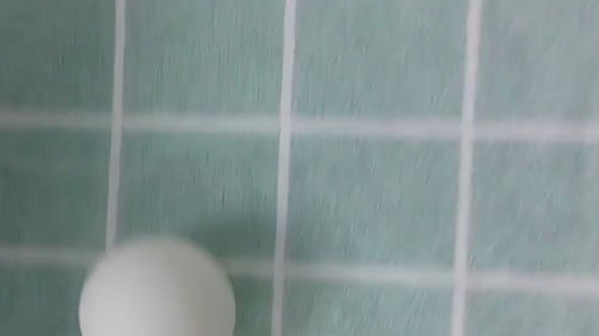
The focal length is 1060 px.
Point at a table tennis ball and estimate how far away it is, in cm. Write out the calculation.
Pixel: (159, 294)
Edge pixels: (79, 313), (235, 313)
Apparent size = 235 - 79 = 156 px
Physical size: about 4.0 cm
Depth = focal length * physical size / apparent size = 1060 * 4.0 / 156 = 27.2 cm
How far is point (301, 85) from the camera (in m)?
0.278
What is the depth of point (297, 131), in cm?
27.9
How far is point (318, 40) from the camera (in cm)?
27.7
